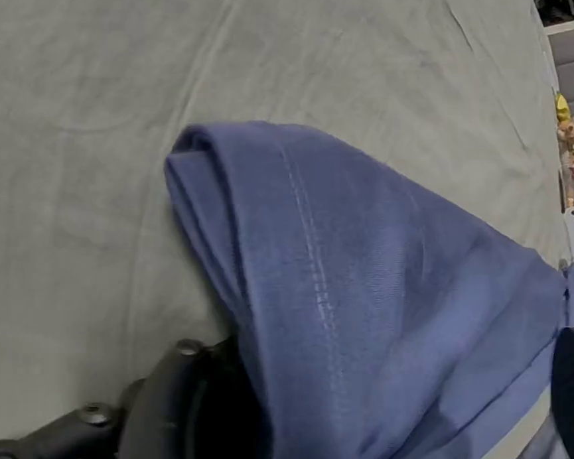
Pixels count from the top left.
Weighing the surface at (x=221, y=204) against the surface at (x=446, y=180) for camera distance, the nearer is the surface at (x=221, y=204).
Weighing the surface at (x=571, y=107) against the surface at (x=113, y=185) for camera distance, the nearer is the surface at (x=113, y=185).
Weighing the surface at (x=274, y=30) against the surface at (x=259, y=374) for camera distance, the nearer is the surface at (x=259, y=374).
